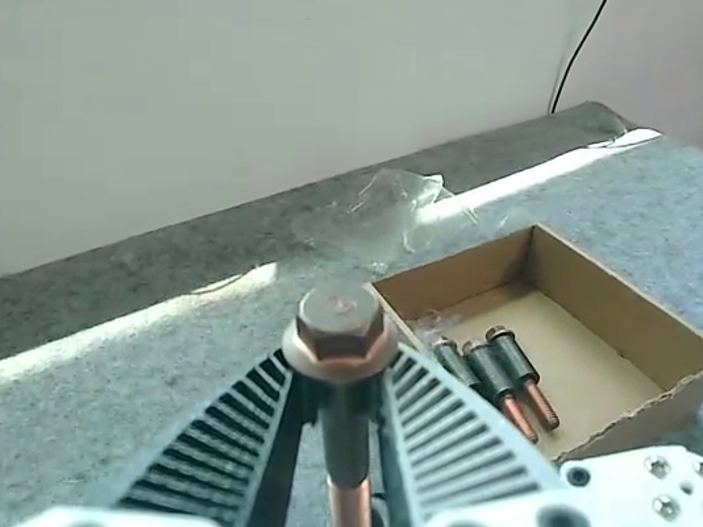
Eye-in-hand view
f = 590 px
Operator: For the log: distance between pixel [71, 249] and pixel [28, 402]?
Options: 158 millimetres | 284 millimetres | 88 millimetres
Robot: 158 millimetres
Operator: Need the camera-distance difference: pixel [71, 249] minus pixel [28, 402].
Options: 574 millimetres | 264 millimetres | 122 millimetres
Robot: 122 millimetres
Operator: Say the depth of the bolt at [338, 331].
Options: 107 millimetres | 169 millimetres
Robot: 107 millimetres
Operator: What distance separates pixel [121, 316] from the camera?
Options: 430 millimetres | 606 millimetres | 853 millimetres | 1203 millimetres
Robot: 430 millimetres
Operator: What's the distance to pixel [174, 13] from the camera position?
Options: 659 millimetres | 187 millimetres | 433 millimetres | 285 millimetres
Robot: 433 millimetres
